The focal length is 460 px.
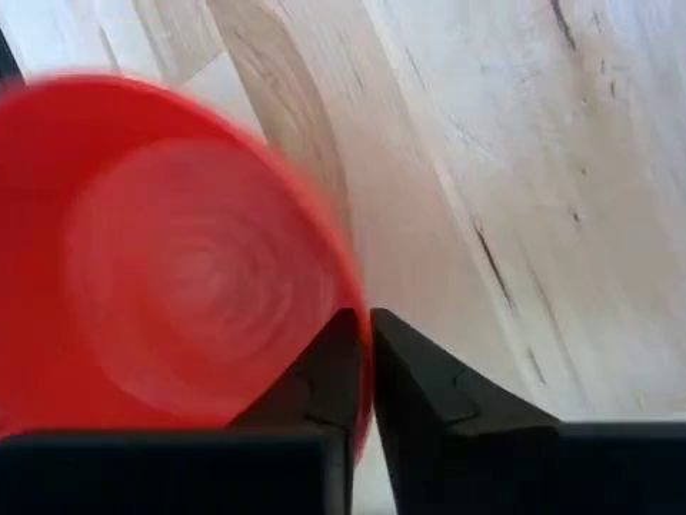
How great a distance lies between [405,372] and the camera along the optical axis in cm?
7.8

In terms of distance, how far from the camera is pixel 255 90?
0.454 ft

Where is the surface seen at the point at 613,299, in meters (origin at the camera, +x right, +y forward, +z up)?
(0.064, 0.111, -0.010)

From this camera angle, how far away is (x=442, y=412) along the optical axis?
0.063m

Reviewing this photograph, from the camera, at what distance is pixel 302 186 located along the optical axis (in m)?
0.140

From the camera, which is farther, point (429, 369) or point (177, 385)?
point (177, 385)

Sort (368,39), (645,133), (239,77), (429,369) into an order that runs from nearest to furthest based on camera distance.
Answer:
(429,369)
(645,133)
(368,39)
(239,77)

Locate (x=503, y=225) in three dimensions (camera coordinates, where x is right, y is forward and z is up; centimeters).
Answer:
(4.0, 11.7, 0.8)

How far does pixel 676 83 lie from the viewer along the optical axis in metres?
0.095

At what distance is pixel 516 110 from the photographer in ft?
0.359

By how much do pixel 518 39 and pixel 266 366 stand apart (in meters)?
0.111

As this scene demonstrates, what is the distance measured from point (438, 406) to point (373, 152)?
80 millimetres

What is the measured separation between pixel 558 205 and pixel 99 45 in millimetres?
160

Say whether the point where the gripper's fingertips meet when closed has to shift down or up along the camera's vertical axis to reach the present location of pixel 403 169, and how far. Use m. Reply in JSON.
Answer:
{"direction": "up", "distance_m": 0.041}

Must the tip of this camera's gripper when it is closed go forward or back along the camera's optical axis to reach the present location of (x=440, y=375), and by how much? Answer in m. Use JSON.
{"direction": "back", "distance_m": 0.036}

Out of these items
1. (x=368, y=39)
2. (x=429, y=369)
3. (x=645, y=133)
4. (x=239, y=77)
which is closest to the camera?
(x=429, y=369)

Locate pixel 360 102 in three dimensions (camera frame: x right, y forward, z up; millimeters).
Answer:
(5, 125, 42)

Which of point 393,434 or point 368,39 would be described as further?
point 368,39

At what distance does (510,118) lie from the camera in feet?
0.362

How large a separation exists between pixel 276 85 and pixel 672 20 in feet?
0.310

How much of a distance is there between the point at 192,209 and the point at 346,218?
0.046m

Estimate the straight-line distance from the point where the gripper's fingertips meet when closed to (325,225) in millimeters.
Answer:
35

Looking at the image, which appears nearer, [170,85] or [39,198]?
[39,198]

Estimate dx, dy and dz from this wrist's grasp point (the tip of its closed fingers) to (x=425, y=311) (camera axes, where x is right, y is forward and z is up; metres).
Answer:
(0.016, 0.024, 0.003)

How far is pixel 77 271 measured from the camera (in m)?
0.140

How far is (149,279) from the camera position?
14.4cm

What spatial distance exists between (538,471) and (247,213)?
0.108 metres
